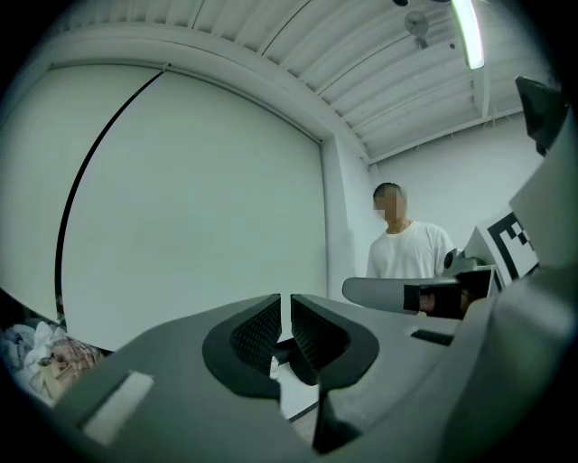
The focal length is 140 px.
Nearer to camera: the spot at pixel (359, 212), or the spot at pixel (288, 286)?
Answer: spot at pixel (288, 286)
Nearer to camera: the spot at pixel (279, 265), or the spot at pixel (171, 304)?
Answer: spot at pixel (171, 304)
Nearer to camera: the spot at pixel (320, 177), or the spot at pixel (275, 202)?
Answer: spot at pixel (275, 202)
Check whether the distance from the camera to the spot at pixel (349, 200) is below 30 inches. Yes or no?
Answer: no
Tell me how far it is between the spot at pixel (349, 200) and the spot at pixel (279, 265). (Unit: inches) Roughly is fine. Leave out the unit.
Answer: 35
